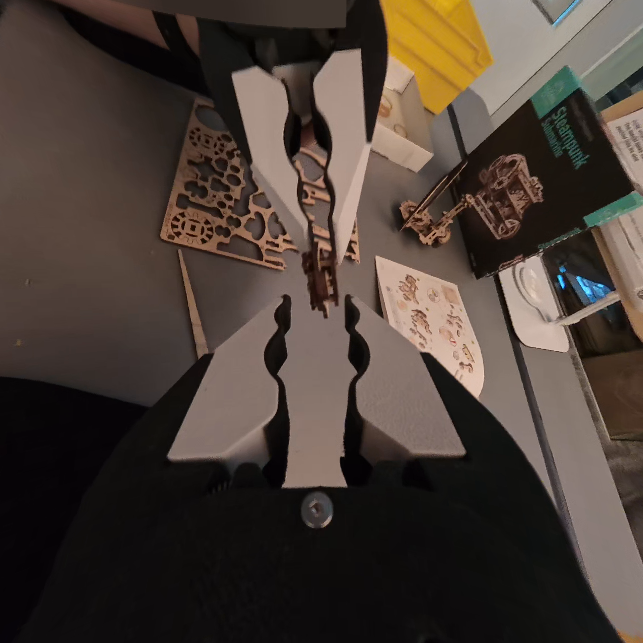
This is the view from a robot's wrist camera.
Input: For this image, determine the depth of the partly built model near (x=428, y=222). In centimetres, please. Just the number.
Output: 35
Input: Out of point (x=440, y=75) and the punched-out parts sheet near (x=215, y=205), which is closer in?
Output: punched-out parts sheet near (x=215, y=205)
Input: Find the depth of point (x=123, y=141). In centimetres, please. Just the number.
Output: 22
Input: Tell me how far into the scene point (x=257, y=454) sits, measured from the camera. In centimetres, please. Just the number.
Output: 7
Input: Are the camera and point (x=223, y=64) separated by more than 7cm?
Output: Yes.
Input: Depth comparison between point (x=292, y=446) and point (x=5, y=449): which is farther?
Output: point (x=292, y=446)
Input: Need depth of point (x=390, y=267) from the camera. In centimetres, please. Just the number.
Output: 32
